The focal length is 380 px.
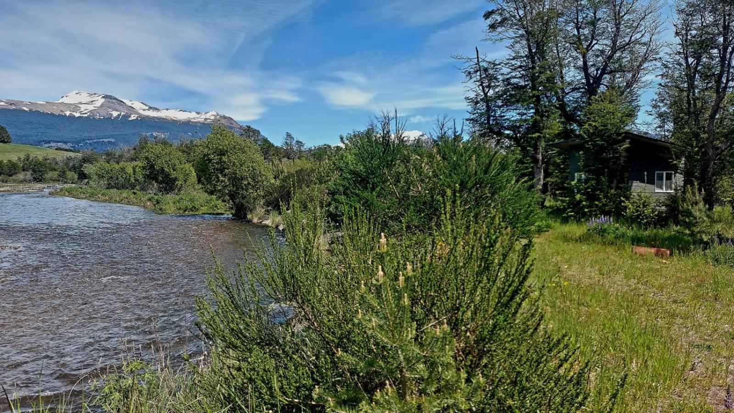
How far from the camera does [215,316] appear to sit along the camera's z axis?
117 inches

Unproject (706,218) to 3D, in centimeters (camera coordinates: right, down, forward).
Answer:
(796, 29, 883)

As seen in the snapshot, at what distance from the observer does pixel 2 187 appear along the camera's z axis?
56.5 m

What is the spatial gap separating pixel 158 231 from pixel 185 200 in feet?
47.5

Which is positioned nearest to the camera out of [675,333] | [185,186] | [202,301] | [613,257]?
[202,301]

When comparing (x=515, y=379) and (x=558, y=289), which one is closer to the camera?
(x=515, y=379)

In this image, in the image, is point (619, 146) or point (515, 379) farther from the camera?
point (619, 146)

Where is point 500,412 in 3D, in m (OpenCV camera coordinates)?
(0.66, 1.02, 1.86)

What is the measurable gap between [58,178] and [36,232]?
2838 inches

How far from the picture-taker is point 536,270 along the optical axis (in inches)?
297

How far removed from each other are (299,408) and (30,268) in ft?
42.6

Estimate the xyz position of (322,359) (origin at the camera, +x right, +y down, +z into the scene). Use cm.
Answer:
(-27, 94, 232)

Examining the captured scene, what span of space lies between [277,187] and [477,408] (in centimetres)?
2271

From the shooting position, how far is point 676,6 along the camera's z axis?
781 inches

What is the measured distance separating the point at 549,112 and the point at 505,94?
9.66ft

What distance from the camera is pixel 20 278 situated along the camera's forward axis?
33.9ft

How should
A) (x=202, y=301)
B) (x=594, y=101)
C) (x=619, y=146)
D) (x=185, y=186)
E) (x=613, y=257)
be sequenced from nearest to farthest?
(x=202, y=301)
(x=613, y=257)
(x=619, y=146)
(x=594, y=101)
(x=185, y=186)

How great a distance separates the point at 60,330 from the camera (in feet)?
22.9

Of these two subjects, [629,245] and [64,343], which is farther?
[629,245]

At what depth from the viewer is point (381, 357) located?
1809 mm

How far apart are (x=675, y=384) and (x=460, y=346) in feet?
8.99

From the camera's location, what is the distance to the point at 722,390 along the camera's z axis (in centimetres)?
333

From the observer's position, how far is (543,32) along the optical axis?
21.2m
